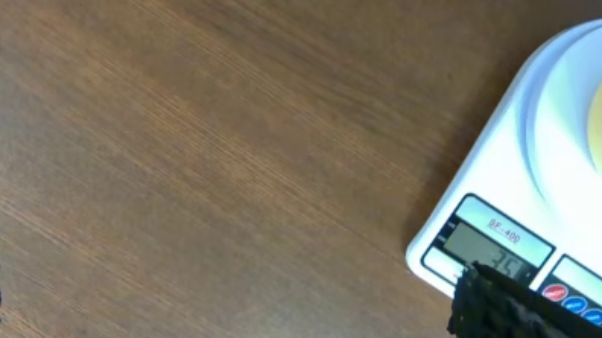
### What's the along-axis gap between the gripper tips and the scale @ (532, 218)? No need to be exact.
18 centimetres

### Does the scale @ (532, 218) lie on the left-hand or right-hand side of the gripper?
right

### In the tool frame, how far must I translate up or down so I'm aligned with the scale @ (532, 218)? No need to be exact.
down 12 centimetres

